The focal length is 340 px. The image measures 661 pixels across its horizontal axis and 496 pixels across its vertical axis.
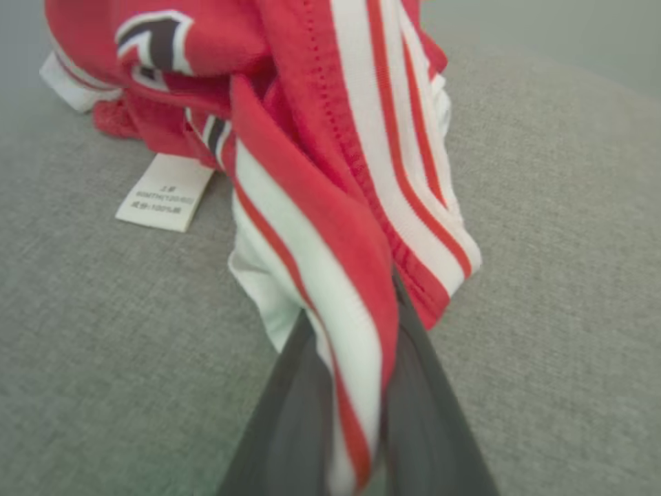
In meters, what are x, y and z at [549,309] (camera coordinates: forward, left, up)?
(0.111, -0.075, -0.021)

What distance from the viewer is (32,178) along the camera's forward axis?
120 millimetres

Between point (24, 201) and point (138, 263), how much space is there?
0.049 metres

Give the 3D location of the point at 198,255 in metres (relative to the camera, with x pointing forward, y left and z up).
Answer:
(0.112, 0.043, -0.003)

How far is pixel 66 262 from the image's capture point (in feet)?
0.346

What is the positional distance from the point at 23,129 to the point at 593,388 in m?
0.225

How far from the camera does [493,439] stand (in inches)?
3.55

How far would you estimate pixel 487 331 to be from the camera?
4.15 inches

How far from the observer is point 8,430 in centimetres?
8.2

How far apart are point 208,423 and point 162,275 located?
46 mm

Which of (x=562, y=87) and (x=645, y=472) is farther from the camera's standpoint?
(x=562, y=87)

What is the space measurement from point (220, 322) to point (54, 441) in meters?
0.047

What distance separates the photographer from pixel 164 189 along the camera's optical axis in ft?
0.405

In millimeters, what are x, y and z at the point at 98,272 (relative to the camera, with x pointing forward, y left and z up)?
(105, 71, -8)

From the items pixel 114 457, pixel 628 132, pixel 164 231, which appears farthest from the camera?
pixel 628 132

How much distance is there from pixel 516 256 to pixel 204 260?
0.110m

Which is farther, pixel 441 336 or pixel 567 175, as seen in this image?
pixel 567 175

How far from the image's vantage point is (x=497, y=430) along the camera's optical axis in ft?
0.300

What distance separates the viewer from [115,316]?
0.099m

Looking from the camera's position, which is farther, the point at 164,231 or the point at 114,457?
the point at 164,231

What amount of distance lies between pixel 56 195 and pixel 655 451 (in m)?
0.208

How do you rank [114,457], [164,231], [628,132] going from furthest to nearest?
[628,132] > [164,231] > [114,457]

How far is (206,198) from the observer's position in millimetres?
125
